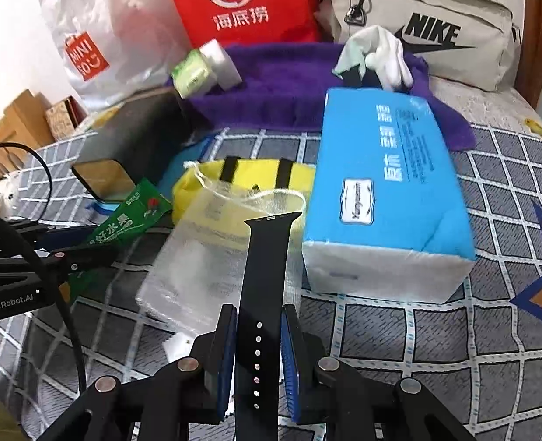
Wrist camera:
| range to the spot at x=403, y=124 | 0.155 metres. |
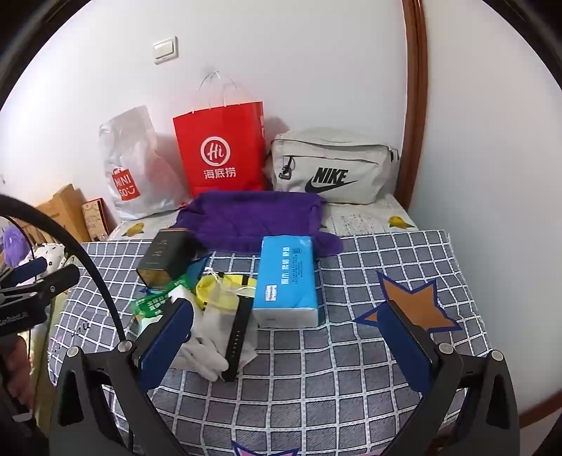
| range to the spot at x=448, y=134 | 0.439 metres. |
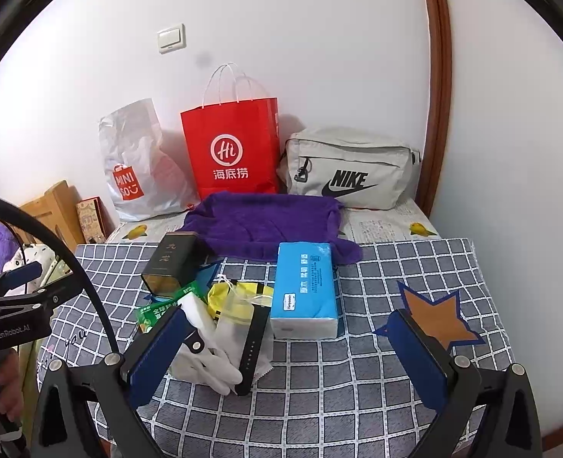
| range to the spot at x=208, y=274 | 0.430 metres. |
